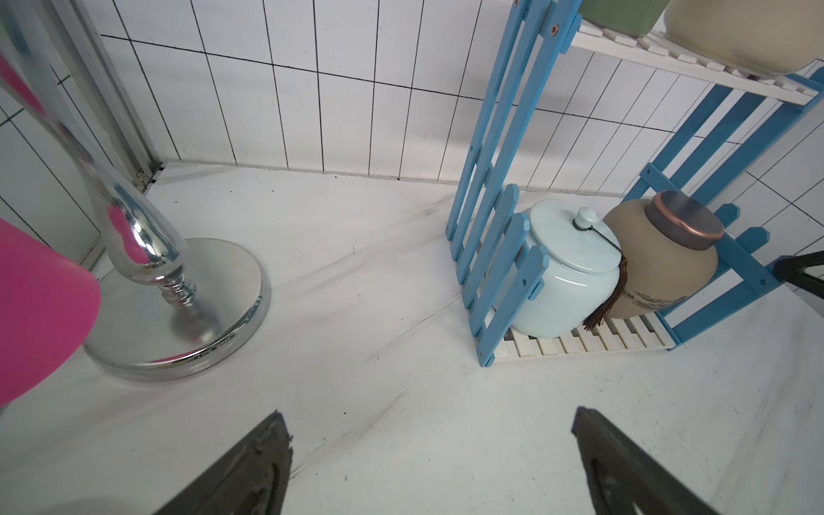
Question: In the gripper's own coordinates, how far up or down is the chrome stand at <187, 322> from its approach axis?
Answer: 8.2 centimeters down

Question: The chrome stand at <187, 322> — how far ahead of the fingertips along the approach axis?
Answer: About 15.1 centimeters

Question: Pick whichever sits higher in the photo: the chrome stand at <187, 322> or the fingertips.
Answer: The chrome stand at <187, 322>

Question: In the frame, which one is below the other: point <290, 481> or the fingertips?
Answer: Point <290, 481>

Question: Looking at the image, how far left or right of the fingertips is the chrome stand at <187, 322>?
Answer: 22.0 centimeters left

